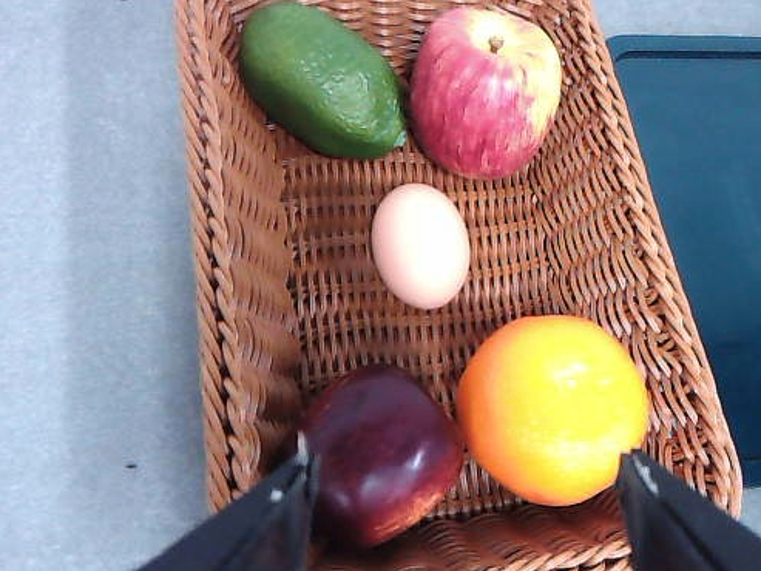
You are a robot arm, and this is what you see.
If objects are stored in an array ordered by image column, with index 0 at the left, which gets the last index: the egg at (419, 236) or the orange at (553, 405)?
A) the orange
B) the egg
A)
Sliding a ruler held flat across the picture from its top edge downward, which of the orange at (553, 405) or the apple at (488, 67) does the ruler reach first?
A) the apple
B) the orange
A)
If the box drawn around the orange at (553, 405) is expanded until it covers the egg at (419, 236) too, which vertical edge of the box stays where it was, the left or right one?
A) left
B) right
B)
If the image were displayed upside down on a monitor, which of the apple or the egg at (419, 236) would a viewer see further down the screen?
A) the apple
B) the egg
A)
